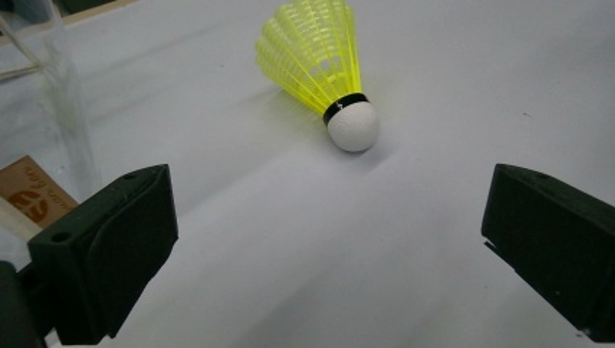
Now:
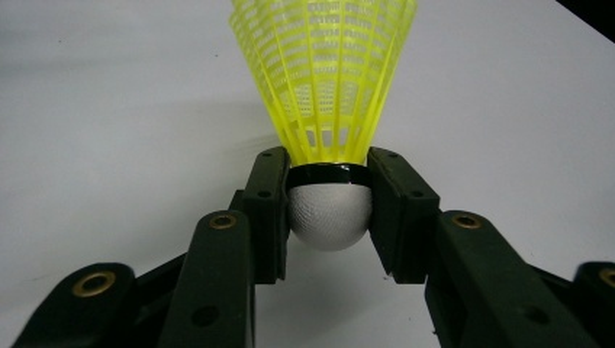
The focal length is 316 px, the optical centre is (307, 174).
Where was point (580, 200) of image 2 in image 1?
[528, 56]
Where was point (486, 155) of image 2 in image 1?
[443, 54]
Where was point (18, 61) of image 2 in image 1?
[101, 114]
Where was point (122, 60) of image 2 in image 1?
[163, 90]
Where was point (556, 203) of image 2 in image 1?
[509, 64]
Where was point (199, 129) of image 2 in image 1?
[231, 109]
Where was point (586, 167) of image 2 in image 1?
[527, 34]
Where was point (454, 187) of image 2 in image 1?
[425, 80]
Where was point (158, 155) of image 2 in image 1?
[212, 130]
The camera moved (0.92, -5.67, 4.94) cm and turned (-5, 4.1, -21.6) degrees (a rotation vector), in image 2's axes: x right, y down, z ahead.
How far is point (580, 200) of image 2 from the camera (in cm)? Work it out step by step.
Match in image 1: (528, 56)
Lens distortion: small
Without the rotation = (528, 56) rotated by (5, -4.1, 21.6) degrees = (533, 116)
Shift in y = 116 - 200 = -84 px
Pixels from centre = 116 - 174 = -58 px
Depth = (focal length * move down - pixels from centre * move ahead) / shift = (316 * (-5.67) - (-58) * 4.94) / (-84) = (-1791.72 - (-286.52)) / (-84) = -1505.2 / (-84) = 17.9 cm
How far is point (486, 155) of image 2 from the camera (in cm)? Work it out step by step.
Match in image 1: (443, 54)
Lens distortion: small
Without the rotation = (443, 54) rotated by (5, -4.1, 21.6) degrees = (460, 82)
Shift in y = 82 - 155 = -73 px
Pixels from centre = 82 - 174 = -92 px
Depth = (focal length * move down - pixels from centre * move ahead) / shift = (316 * (-5.67) - (-92) * 4.94) / (-73) = (-1791.72 - (-454.48)) / (-73) = -1337.24 / (-73) = 18.3 cm
